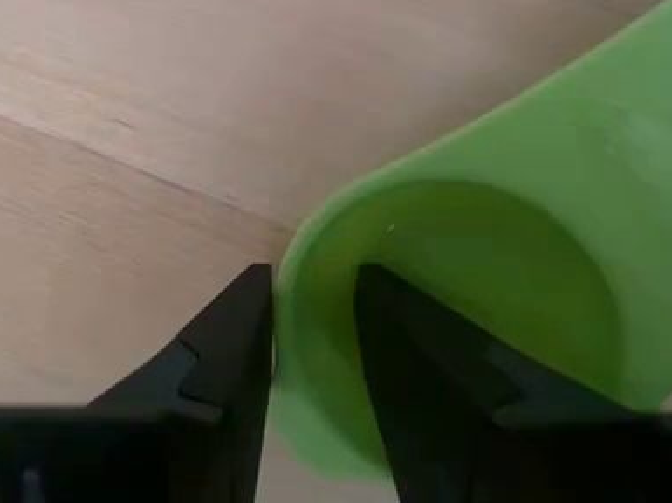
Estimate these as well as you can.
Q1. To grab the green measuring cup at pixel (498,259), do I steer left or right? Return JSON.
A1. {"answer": "right"}

